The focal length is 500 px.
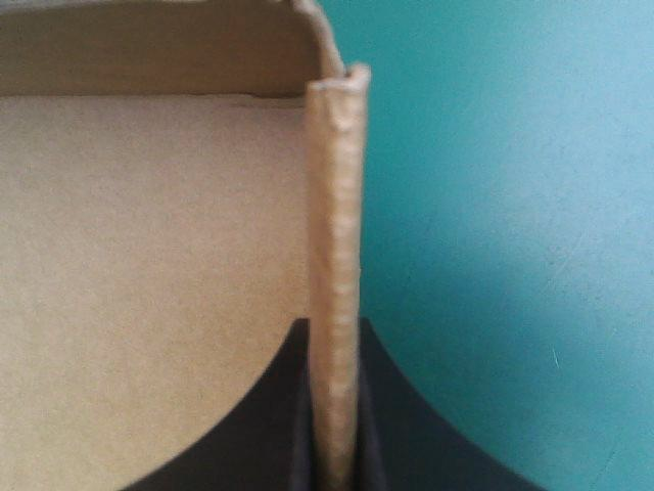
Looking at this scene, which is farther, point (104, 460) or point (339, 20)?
point (339, 20)

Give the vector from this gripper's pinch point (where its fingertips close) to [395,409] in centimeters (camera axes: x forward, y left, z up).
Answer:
(-4.2, -1.0, 0.2)

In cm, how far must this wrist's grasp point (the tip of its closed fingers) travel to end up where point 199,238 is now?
7.5

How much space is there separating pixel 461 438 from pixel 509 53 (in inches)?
12.80

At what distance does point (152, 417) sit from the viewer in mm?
182

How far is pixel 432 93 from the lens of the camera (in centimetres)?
36.4

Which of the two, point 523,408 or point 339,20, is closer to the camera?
point 523,408

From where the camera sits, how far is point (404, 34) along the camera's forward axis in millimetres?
384

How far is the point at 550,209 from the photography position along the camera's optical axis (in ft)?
1.03

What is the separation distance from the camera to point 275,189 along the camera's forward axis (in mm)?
172

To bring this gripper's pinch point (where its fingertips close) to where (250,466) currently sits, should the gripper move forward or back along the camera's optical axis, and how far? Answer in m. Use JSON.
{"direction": "back", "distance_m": 0.059}

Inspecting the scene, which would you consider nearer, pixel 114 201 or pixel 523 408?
pixel 114 201

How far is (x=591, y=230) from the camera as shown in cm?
30.3

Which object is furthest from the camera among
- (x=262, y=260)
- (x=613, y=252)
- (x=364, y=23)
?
(x=364, y=23)

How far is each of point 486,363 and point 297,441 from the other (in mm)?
270

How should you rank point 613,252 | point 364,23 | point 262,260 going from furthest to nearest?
point 364,23
point 613,252
point 262,260

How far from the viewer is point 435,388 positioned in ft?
1.07

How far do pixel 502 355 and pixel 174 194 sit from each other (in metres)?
0.23

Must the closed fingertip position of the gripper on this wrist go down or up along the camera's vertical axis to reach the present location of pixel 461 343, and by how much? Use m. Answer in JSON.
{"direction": "down", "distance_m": 0.045}

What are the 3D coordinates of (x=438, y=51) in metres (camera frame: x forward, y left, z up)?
(0.369, -0.082, 0.124)

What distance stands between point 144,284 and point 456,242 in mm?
217

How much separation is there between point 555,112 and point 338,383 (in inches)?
11.60

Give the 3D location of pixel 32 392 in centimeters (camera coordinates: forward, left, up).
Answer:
(18.7, 10.8, -6.3)

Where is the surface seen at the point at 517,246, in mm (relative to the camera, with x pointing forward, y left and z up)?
(319, -121, -15)

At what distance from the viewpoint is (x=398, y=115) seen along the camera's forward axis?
14.67 inches

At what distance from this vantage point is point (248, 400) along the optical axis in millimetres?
83

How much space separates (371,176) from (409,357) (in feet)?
0.43
